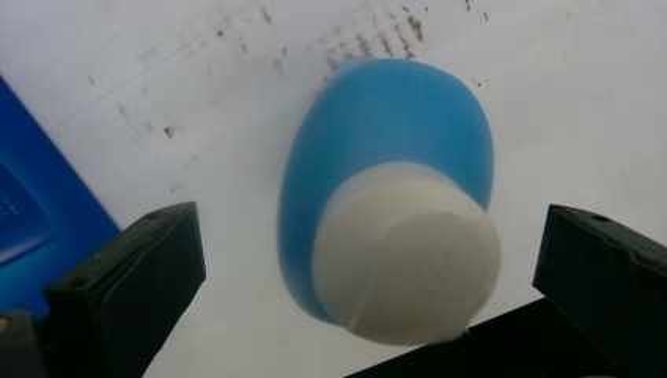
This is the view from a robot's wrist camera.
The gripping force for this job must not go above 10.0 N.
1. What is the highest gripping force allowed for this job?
10.0 N
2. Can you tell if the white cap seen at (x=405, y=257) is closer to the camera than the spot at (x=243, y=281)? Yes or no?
yes
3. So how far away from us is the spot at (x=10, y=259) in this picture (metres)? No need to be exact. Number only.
0.18
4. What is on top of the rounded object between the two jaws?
A white cap
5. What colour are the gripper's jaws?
Black
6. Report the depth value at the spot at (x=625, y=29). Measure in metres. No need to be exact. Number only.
0.22
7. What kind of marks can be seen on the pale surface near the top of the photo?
It has scattered dark brownish specks and smudges.
